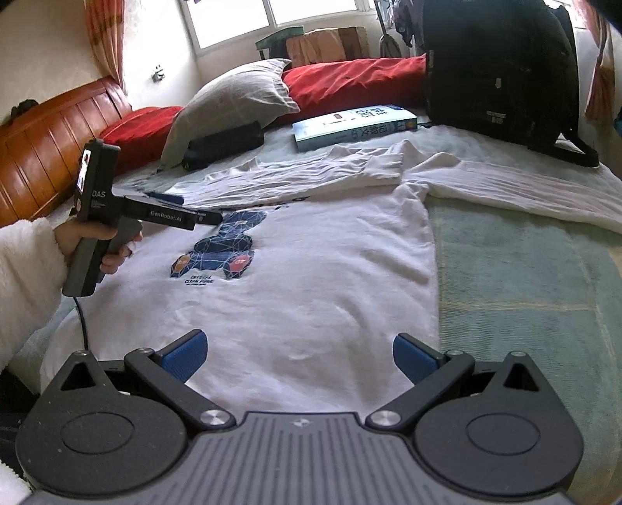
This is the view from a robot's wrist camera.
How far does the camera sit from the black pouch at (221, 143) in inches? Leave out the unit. 25.9
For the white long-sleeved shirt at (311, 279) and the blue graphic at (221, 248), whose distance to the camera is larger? blue graphic
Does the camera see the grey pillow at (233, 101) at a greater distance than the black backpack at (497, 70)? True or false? True
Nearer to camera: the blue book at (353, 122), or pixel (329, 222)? pixel (329, 222)
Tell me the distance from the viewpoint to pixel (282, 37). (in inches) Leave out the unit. 57.8
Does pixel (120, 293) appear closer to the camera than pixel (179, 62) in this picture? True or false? True
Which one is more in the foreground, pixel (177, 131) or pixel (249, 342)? pixel (249, 342)
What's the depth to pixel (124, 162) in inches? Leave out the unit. 37.3
